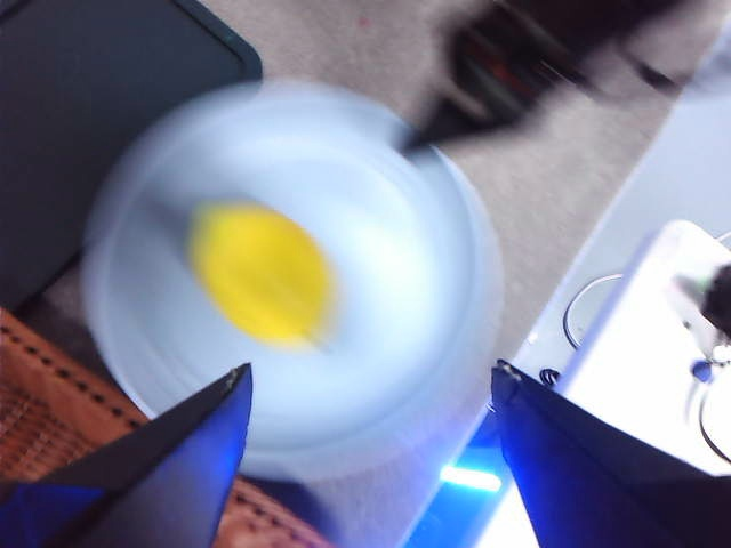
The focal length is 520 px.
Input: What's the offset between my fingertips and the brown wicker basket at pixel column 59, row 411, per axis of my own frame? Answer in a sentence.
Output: I can touch the brown wicker basket with my fingertips by moving 17.6 centimeters left, 10.3 centimeters down and 14.1 centimeters forward.
